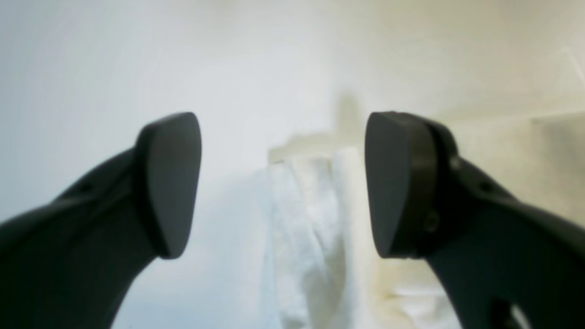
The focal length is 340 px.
Query: Tell me if the spot at (213,324) is nearer to the camera than 0.5 m.
(A) Yes
(B) No
Result: A
Query: Tell me the distance from the viewpoint to the spot at (279,290).
(A) 0.192 m
(B) 0.348 m
Result: A
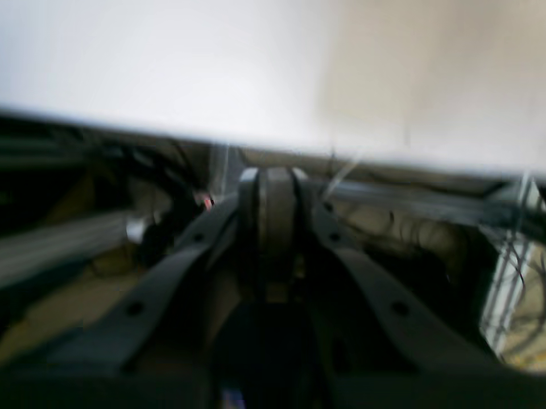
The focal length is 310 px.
Query: Tell me if the spot at (184,43) is nearer to the camera than 0.079 m.
(A) Yes
(B) No
Result: B
Query: Tell me the distance from the viewpoint to the spot at (542,33).
(A) 0.244 m
(B) 0.125 m
(C) 0.064 m
(D) 0.033 m
Result: B
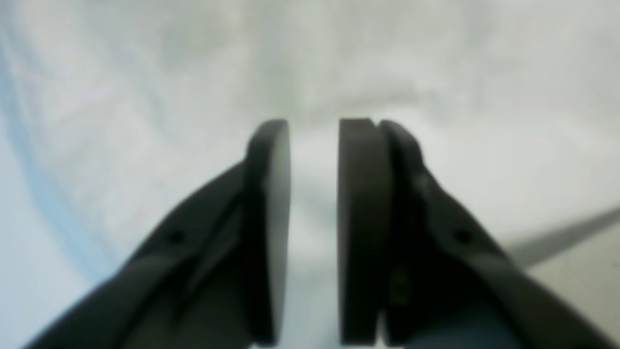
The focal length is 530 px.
Query: Tell me if the spot at (529,96) is nearer to the camera than 0.3 m.
(A) No
(B) Yes
Result: B
Query: Tell me the distance from the viewpoint to the spot at (200,106).
(A) 0.120 m
(B) 0.336 m
(C) 0.201 m
(D) 0.071 m
Result: C
